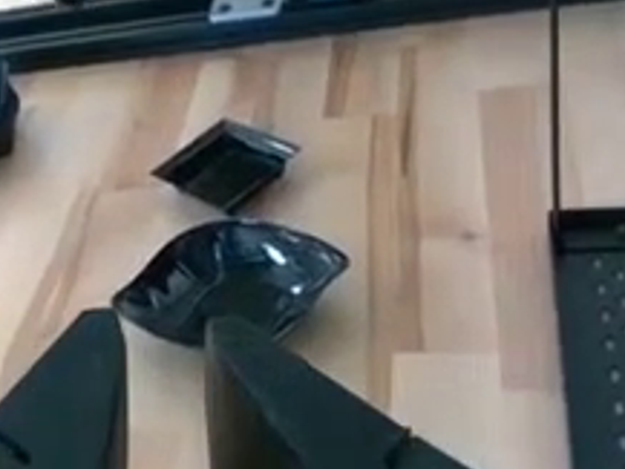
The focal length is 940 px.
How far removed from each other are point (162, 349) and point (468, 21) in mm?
311

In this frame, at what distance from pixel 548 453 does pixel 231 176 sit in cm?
22.7

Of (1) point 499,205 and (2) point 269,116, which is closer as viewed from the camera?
(1) point 499,205

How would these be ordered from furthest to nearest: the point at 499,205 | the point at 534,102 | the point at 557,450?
the point at 534,102 > the point at 499,205 > the point at 557,450

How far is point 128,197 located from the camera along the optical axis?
0.55 m

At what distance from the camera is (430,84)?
0.58 m

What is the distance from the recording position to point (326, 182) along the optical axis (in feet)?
1.74

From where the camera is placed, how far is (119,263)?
503 millimetres

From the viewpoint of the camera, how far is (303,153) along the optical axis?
0.55 meters

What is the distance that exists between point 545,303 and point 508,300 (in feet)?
0.05

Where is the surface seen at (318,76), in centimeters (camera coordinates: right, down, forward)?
(0.1, -10.1, 60.9)

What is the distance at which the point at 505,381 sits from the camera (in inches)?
16.39

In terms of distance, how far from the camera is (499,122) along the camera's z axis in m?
0.55

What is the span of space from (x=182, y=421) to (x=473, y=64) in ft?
0.97

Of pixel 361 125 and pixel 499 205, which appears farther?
pixel 361 125

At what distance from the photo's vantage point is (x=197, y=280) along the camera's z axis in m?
0.45

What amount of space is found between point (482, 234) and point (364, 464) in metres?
0.42

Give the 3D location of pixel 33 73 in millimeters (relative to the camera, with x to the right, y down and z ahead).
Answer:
(-210, -122, 676)

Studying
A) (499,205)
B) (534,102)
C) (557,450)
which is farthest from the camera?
(534,102)

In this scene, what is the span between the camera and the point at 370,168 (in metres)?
0.53

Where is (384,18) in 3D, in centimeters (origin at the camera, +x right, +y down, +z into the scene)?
(4.4, -14.2, 63.6)

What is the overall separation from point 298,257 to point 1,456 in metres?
0.38
